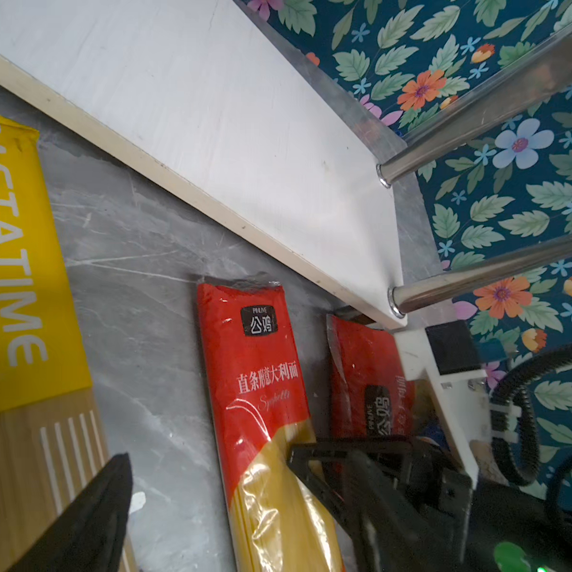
To get the red spaghetti pack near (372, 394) farther from the gripper, should someone slide it right or left in the camera image?
Answer: Right.
If the gripper needs to retreat from the red spaghetti pack, does it go right or left from the camera's viewpoint?
Answer: Left.
